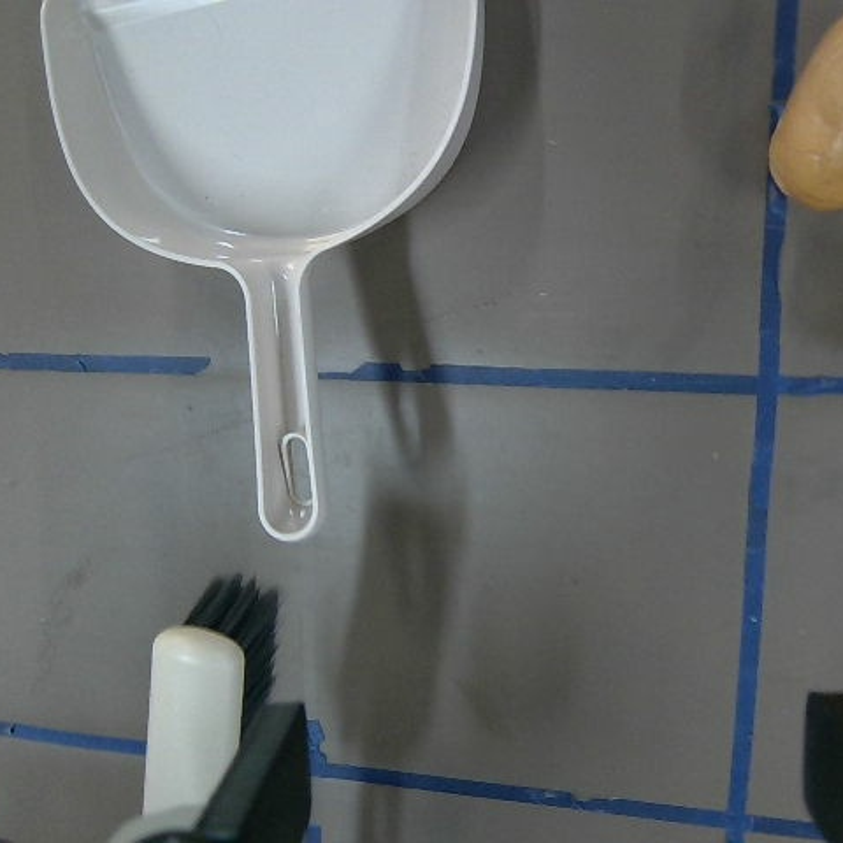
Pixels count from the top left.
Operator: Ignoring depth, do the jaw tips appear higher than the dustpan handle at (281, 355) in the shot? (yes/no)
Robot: no
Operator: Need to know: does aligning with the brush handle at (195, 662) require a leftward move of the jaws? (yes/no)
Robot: yes
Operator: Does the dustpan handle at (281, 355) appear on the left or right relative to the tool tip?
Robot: left
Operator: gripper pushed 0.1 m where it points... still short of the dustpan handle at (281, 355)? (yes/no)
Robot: yes
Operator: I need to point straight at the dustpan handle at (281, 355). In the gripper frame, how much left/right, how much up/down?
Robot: 4.3 in to the left; 2.5 in up
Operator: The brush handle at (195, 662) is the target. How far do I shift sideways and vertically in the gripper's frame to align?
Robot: 5.4 in to the left; 2.5 in down
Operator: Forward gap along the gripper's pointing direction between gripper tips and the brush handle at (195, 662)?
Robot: 7.0 in
